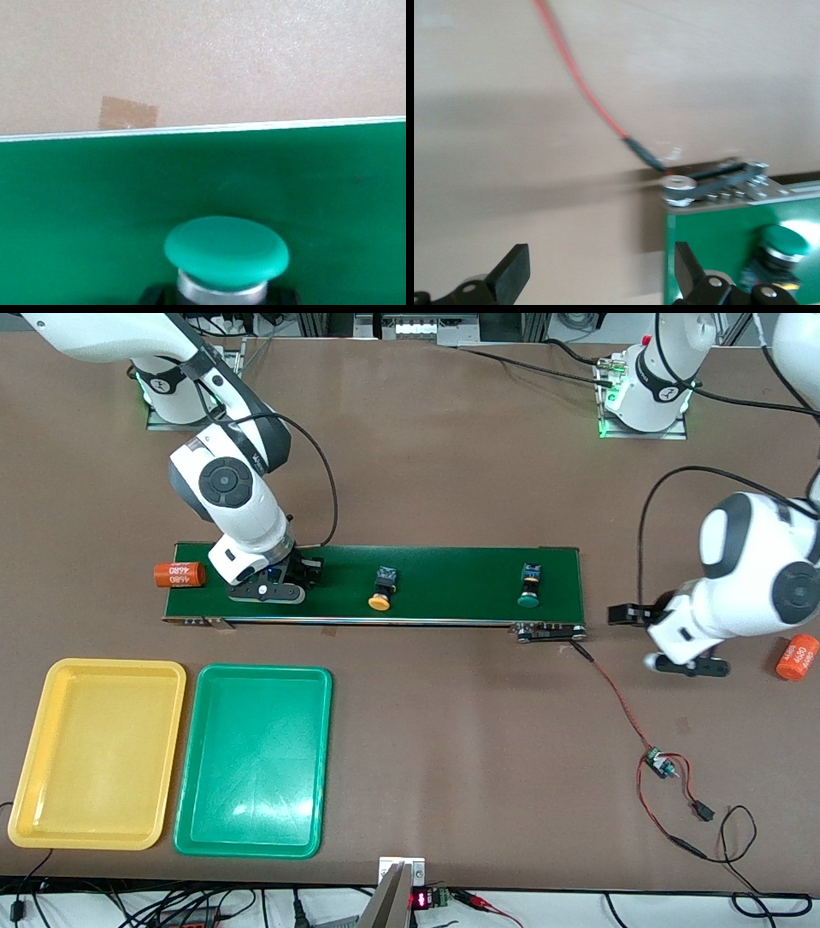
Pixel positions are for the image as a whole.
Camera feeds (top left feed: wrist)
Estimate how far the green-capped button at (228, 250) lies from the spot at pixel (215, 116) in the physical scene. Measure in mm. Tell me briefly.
It comes to 96 mm.
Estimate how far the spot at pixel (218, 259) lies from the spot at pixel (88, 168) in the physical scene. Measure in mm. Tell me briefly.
It comes to 58 mm.
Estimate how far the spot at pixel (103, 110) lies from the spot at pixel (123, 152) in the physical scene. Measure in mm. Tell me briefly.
It comes to 80 mm.
